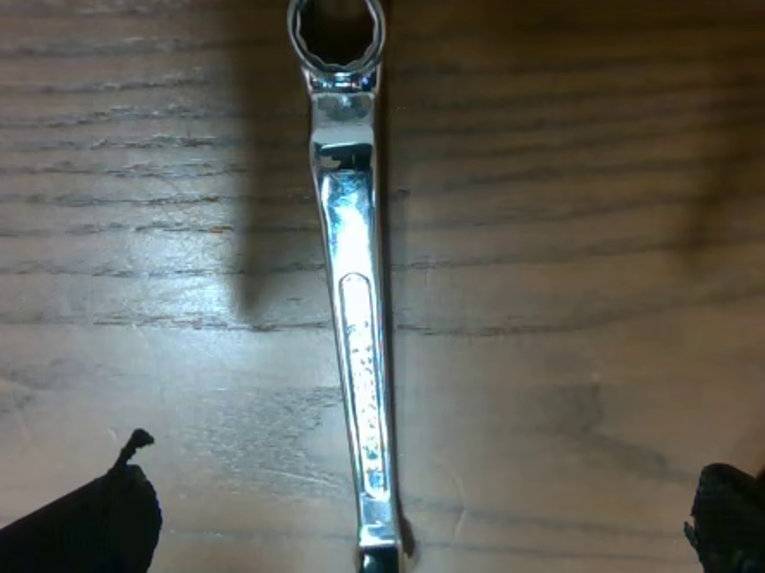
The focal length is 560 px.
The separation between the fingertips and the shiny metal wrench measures 7 cm.
